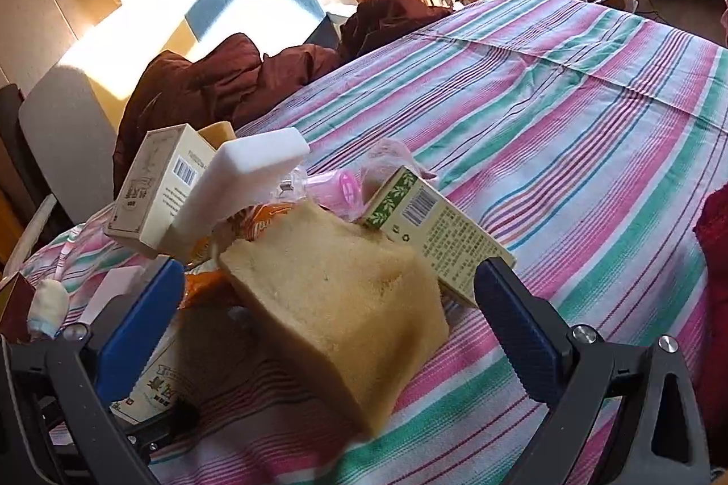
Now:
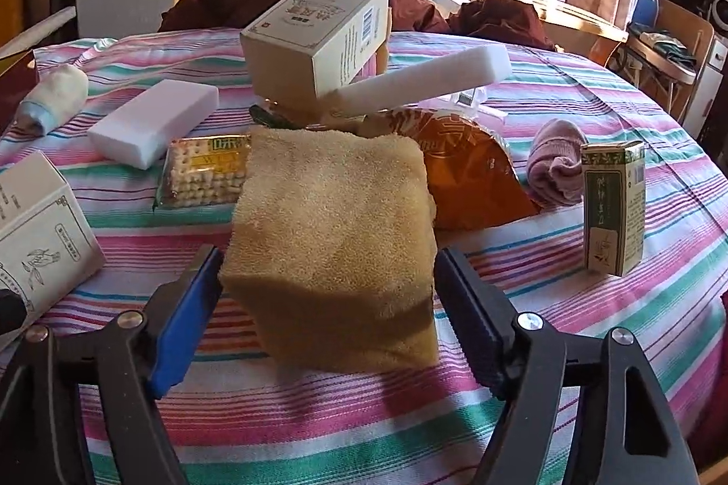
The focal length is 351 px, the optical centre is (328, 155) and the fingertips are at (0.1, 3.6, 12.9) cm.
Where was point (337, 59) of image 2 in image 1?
[166, 220]
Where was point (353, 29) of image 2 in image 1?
[167, 190]
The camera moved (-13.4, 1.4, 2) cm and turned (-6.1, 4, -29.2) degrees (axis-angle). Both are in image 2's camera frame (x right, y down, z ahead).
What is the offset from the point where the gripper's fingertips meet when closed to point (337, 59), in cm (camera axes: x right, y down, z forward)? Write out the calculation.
Same point in image 1: (166, 220)
Lens distortion: too large to triangulate
Estimated depth ≈ 19.3 cm
Right of the camera = (x - centre x) × depth / focal length = (337 - 328) × 19.3 / 351 = 0.5 cm
Down from the camera = (y - centre y) × depth / focal length = (59 - 155) × 19.3 / 351 = -5.3 cm
From the fingertips = (right, down, depth) - fingertips = (0.5, -5.3, 19.3) - (0.1, 3.6, 12.9) = (0.4, -8.9, 6.4) cm
Between the fingers? no
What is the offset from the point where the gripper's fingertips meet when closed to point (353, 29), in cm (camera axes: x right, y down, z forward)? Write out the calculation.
Same point in image 1: (167, 190)
Lens distortion: too large to triangulate
Estimated depth ≈ 19.7 cm
Right of the camera ≈ 1.4 cm
Down from the camera ≈ -7.4 cm
From the fingertips = (right, down, depth) - fingertips = (1.4, -7.4, 19.7) - (0.1, 3.6, 12.9) = (1.3, -11.0, 6.8) cm
Between the fingers? no
